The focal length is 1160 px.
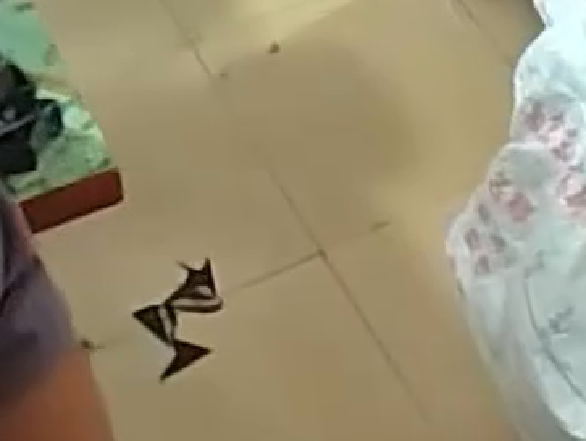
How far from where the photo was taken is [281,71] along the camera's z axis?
6.328ft

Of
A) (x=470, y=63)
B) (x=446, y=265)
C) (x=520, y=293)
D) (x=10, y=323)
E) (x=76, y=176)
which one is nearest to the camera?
(x=10, y=323)

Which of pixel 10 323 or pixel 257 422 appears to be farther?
pixel 257 422

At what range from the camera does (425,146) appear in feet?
6.052

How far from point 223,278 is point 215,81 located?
307 mm

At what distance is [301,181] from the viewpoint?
182.8 centimetres

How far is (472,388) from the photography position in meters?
1.767

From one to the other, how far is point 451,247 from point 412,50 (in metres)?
0.429

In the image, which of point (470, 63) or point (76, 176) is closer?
point (76, 176)

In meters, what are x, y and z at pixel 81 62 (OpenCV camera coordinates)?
(-0.321, -0.241, 1.819)

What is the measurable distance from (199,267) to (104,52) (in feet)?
1.198

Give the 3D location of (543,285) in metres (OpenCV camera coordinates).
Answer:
(0.313, 0.081, 1.435)

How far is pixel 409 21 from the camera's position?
6.705 feet

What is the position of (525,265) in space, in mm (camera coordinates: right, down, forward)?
(292, 57, 1446)

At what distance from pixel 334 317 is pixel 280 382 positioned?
5.18 inches

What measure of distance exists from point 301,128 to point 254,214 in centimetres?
15.6

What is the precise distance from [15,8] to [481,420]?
1008 millimetres

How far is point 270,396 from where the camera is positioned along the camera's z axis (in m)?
1.821

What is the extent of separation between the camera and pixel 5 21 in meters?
1.059

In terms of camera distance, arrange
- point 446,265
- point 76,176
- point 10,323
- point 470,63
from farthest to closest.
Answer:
point 470,63 → point 446,265 → point 76,176 → point 10,323

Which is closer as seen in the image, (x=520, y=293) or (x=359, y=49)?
(x=520, y=293)

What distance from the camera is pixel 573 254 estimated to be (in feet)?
4.636

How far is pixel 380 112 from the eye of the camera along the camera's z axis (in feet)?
6.171
